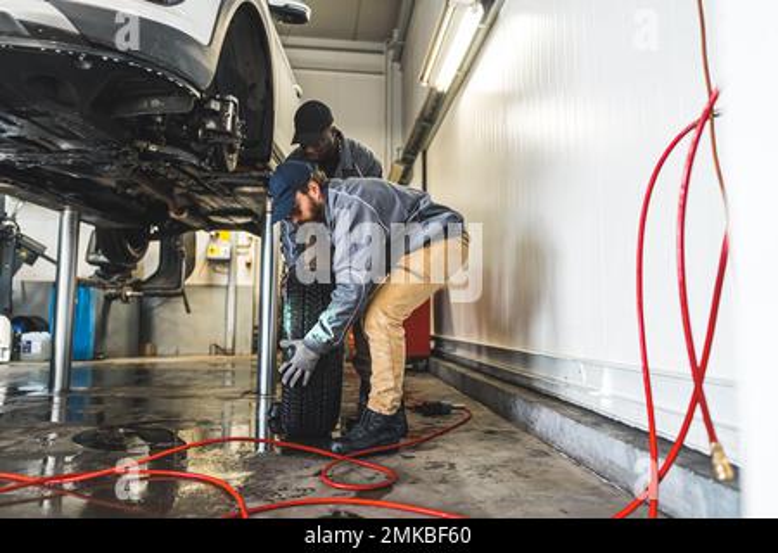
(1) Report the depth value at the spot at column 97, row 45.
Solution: 2.09 metres
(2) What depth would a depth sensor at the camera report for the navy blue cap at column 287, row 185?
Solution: 2.42 metres
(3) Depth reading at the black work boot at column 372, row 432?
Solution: 2.39 metres
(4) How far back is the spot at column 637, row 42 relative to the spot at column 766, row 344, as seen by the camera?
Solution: 0.86 metres
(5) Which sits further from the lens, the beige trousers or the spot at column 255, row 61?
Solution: the spot at column 255, row 61
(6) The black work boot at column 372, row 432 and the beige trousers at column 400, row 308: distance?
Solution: 0.51 metres
